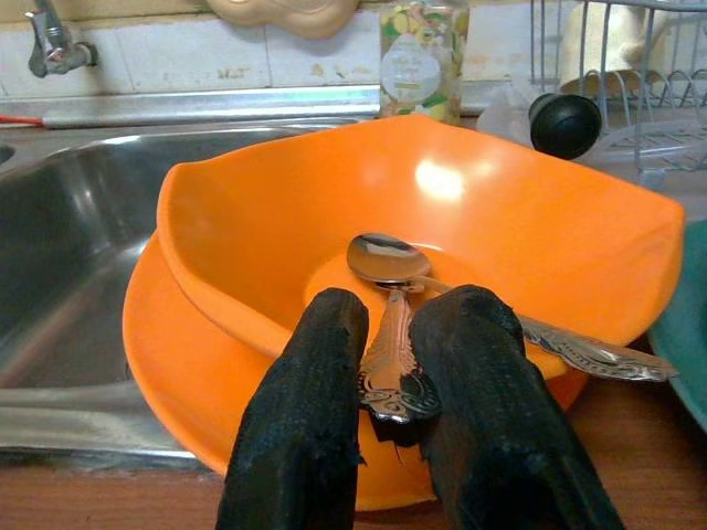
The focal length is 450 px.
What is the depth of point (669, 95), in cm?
39.1
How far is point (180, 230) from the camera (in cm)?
16.6
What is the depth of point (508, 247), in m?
0.21
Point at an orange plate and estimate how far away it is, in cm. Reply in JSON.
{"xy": [576, 245], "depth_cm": 18.2}
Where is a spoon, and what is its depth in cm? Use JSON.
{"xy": [383, 260], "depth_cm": 21.9}
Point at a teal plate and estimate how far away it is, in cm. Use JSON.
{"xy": [678, 334], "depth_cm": 15.7}
